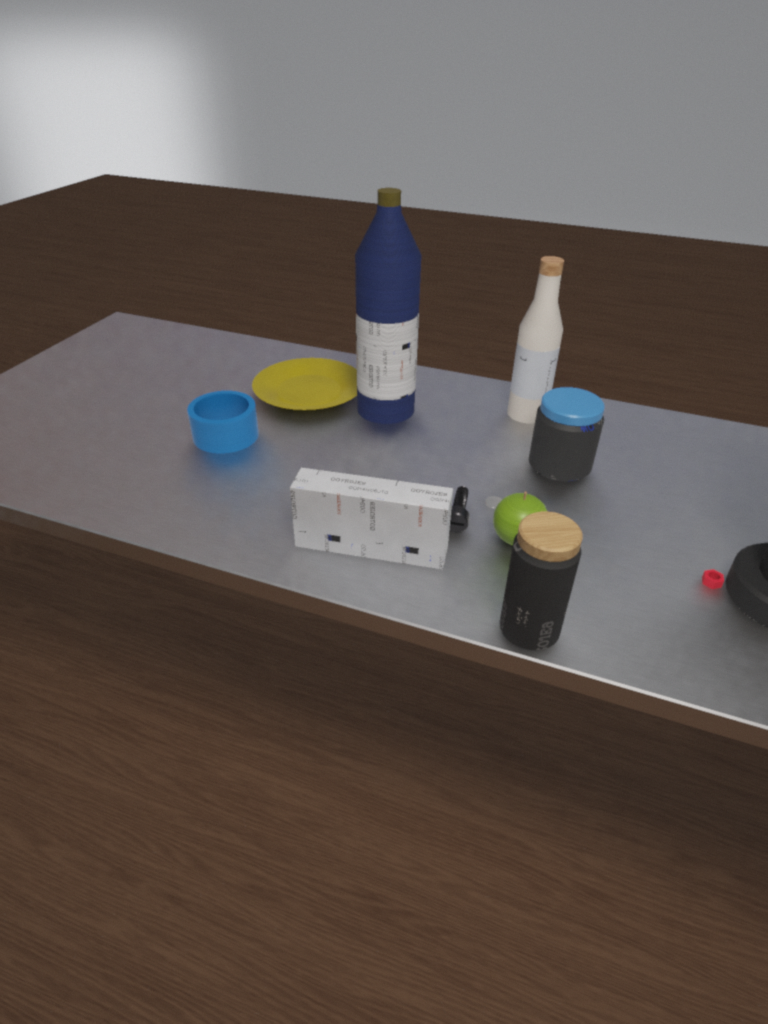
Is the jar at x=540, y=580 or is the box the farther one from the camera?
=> box
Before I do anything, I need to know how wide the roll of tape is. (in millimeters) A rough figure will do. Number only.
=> 90
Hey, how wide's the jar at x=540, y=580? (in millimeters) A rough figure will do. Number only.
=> 57
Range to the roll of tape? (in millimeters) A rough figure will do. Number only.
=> 899
